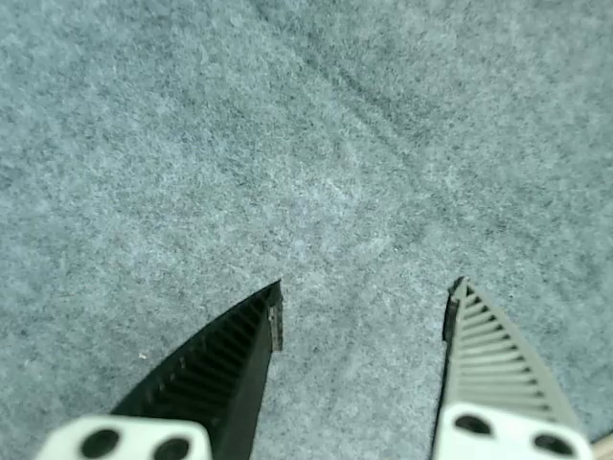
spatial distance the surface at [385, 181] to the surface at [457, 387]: 7.6 centimetres
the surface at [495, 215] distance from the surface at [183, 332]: 11.6 centimetres
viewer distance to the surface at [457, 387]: 8.4 centimetres
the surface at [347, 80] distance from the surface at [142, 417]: 10.8 centimetres
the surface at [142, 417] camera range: 7.7 centimetres
